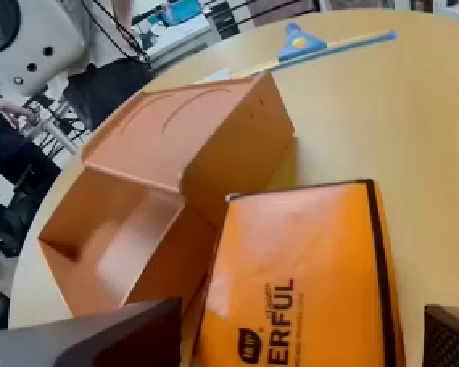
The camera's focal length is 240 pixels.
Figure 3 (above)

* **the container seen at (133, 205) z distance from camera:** 0.315 m
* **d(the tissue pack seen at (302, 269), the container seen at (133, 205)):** 0.274 m
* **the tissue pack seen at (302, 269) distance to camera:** 0.086 m
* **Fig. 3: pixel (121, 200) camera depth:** 0.334 m
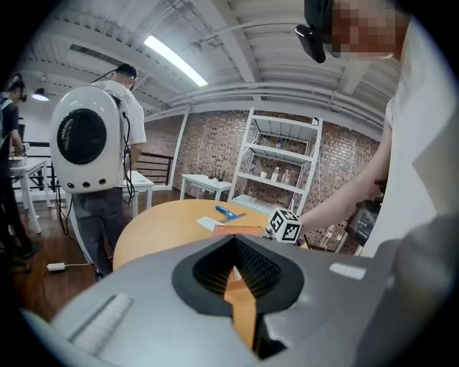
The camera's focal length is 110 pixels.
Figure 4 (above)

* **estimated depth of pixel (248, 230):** 0.501 m
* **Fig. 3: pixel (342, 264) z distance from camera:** 0.079 m
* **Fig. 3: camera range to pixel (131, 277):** 0.242 m
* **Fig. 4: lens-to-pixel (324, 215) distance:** 0.261 m
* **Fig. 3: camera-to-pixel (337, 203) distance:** 0.096 m
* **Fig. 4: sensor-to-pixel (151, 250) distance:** 0.262 m
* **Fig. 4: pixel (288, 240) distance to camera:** 0.265 m
